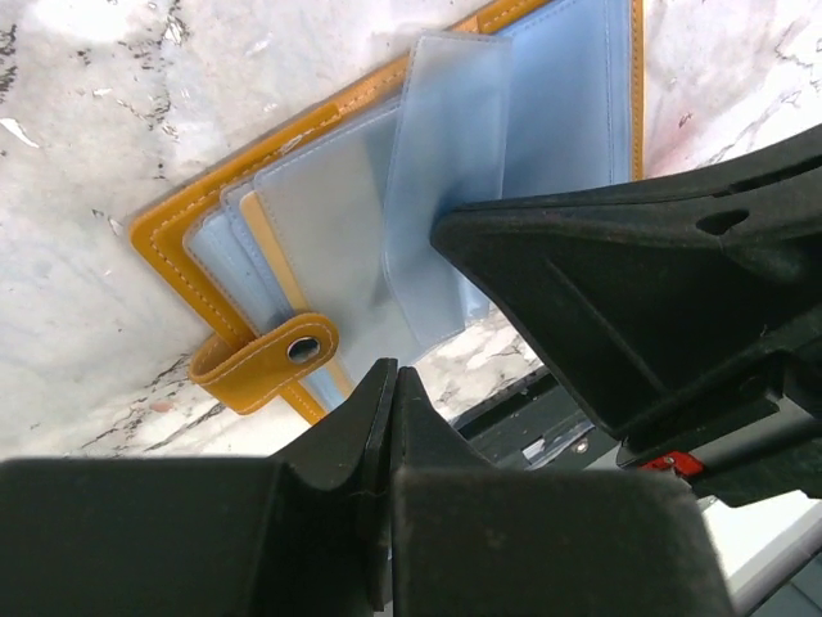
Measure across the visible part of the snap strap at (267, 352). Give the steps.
Physical span: about 3.8 cm
Edges: (206, 389), (326, 317)
Apparent span = sqrt((326 - 206)^2 + (389 - 317)^2) = 140 px
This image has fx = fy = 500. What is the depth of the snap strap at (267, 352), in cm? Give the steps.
Depth = focal length * physical span / apparent span = 500 * 3.8 / 140 = 13.6 cm
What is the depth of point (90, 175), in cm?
10.7
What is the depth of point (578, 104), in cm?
15.7
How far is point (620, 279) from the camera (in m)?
0.12
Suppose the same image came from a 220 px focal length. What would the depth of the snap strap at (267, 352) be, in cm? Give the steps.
Depth = focal length * physical span / apparent span = 220 * 3.8 / 140 = 6.0 cm
